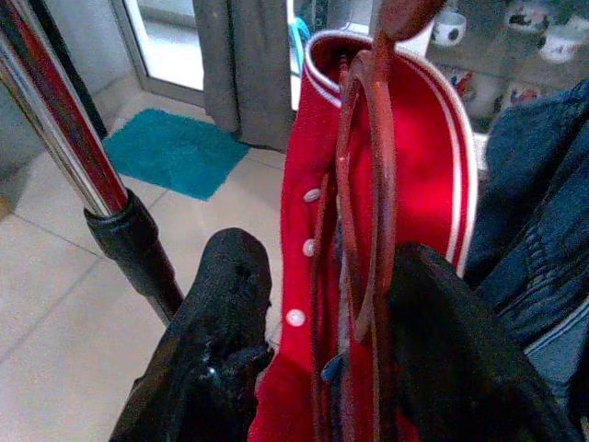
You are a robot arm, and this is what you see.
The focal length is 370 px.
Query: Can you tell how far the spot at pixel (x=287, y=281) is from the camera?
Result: 21.6 centimetres.
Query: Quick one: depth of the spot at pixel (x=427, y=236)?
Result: 11.5 centimetres.
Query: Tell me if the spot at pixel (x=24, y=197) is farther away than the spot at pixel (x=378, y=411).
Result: Yep.
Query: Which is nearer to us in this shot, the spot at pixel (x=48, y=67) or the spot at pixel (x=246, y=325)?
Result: The spot at pixel (x=246, y=325).
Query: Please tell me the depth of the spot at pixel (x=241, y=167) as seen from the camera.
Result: 114.0 centimetres.
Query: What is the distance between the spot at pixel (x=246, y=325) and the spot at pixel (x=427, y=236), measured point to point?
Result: 6.9 centimetres.
